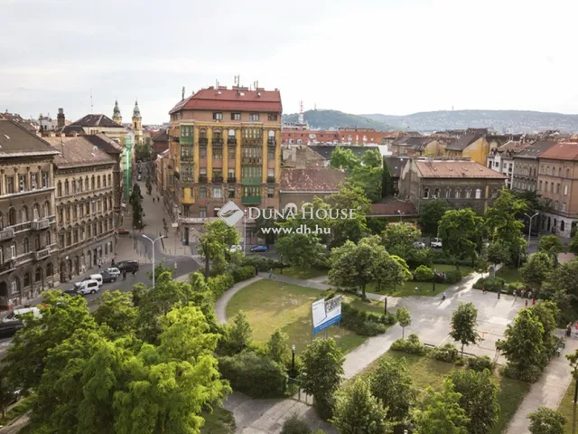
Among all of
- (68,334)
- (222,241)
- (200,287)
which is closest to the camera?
(68,334)

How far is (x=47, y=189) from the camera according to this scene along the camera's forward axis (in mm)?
53000

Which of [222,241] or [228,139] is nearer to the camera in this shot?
[222,241]

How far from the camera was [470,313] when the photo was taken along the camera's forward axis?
124 ft

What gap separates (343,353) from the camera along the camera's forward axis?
128 feet

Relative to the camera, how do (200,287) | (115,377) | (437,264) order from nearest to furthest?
(115,377), (200,287), (437,264)

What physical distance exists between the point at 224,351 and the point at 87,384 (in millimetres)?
16097

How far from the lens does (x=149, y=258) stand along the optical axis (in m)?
68.6

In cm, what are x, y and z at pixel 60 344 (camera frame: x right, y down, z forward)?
(-1058, 593, 2408)

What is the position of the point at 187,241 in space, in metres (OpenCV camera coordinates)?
(-14.71, 3.59, 75.12)

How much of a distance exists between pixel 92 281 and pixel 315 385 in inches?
1245

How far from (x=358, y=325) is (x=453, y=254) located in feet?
77.5

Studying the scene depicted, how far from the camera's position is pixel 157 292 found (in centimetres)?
3306

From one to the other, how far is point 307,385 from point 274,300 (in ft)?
68.0

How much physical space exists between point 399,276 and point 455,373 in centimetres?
2111

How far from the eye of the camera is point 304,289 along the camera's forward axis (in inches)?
2167

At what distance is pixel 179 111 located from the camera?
76.8 metres

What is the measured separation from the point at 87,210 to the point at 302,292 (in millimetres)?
28924

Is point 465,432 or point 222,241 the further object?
point 222,241

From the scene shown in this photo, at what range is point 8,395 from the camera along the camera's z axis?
92.3 feet

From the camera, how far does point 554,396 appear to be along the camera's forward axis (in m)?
33.2

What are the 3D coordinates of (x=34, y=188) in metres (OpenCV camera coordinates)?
(-25.07, -2.81, 51.19)
